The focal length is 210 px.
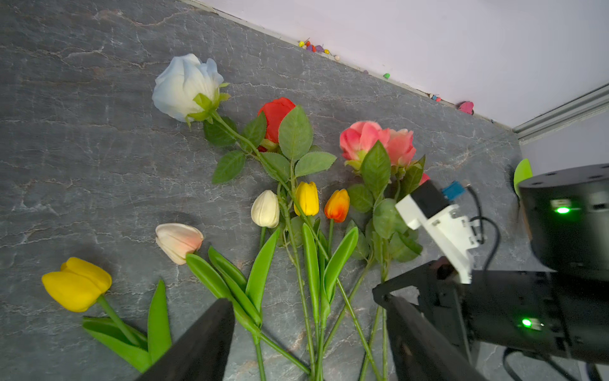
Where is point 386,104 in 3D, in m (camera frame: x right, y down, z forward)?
(0.161, -0.158, 0.433)

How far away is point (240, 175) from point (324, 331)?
0.707 ft

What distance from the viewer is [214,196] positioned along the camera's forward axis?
277 millimetres

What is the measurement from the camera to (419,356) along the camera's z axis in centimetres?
6.7

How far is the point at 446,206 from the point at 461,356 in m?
0.15

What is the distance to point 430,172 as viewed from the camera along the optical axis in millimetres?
426

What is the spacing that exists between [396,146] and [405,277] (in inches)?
7.60

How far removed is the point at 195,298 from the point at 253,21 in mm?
428

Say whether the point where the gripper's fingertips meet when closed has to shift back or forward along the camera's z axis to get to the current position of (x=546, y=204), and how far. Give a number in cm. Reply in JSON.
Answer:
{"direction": "forward", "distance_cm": 4.4}

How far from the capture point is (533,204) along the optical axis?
0.15 meters

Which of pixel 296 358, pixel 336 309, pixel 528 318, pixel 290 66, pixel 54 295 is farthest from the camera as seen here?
pixel 290 66

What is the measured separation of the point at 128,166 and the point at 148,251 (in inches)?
3.79

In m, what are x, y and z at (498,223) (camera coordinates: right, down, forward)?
(0.412, 0.070, 0.459)

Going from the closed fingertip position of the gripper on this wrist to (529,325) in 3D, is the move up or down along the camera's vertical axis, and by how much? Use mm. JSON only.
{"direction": "down", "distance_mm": 40}

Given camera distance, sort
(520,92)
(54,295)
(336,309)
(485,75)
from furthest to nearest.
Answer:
(520,92)
(485,75)
(336,309)
(54,295)

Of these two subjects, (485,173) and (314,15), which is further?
(485,173)

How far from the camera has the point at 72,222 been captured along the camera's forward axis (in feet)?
0.72

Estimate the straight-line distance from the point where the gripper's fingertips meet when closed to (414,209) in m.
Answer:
0.15

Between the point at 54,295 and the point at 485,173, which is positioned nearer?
the point at 54,295

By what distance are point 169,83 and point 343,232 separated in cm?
28.1

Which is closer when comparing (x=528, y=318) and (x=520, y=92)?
(x=528, y=318)

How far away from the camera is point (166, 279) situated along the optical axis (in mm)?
236

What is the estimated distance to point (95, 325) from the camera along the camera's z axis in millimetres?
204

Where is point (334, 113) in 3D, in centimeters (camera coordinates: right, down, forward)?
(4.8, -12.3, 38.0)

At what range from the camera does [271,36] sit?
37.6cm

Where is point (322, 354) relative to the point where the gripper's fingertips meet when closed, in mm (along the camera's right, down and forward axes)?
(18, 135, 158)

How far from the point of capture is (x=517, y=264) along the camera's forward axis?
0.44 metres
